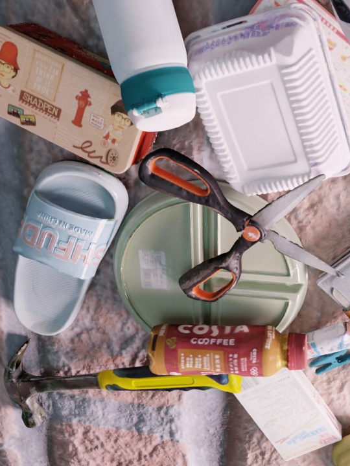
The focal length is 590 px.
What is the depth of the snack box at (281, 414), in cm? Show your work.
Opposite edges: (259, 377), (313, 451)
True span ≈ 11.5 cm
Span in pixels = sqrt((313 - 259)^2 + (451 - 377)^2) = 92 px
Depth = focal length * true span / span in pixels = 590 * 11.5 / 92 = 73.8 cm
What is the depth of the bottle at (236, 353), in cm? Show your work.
Opposite edges: (146, 349), (307, 351)
True span ≈ 18.0 cm
Span in pixels = sqrt((307 - 146)^2 + (351 - 349)^2) = 161 px
Depth = focal length * true span / span in pixels = 590 * 18.0 / 161 = 66.0 cm
